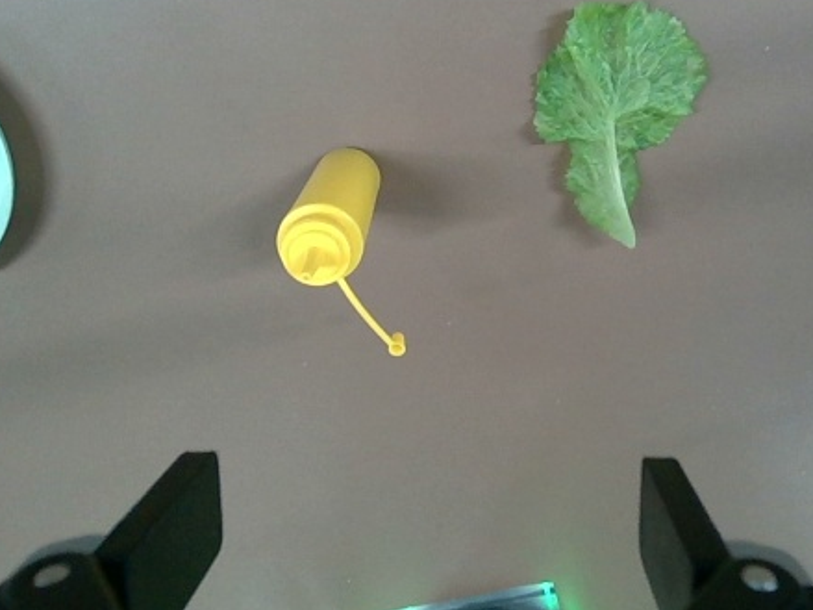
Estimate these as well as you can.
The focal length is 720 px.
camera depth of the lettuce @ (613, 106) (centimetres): 49.8
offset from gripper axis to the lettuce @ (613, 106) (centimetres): right: 10.4, up: 9.4
